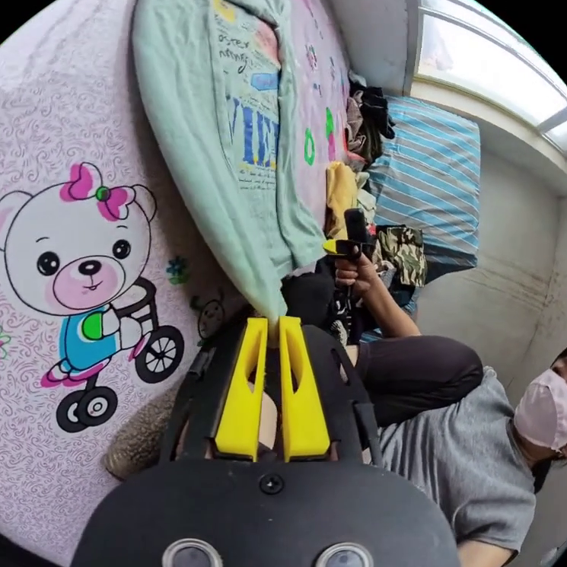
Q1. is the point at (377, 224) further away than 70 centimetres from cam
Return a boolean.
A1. true

